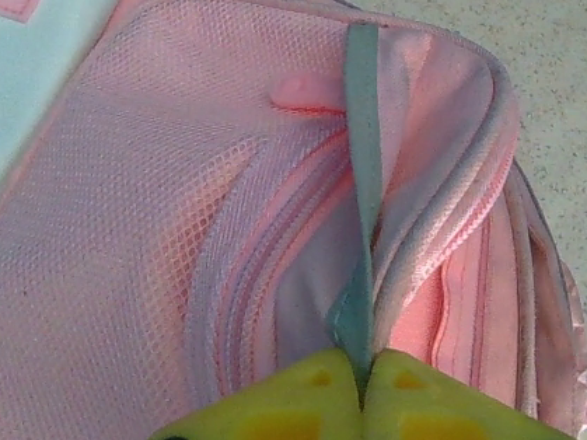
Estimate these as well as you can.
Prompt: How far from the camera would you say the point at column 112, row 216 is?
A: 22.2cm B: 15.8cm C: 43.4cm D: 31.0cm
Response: B

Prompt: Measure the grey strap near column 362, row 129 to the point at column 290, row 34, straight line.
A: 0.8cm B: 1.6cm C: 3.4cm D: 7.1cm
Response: D

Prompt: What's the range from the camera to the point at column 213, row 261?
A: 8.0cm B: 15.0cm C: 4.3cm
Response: B

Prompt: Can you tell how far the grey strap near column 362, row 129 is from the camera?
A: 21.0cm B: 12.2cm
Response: B

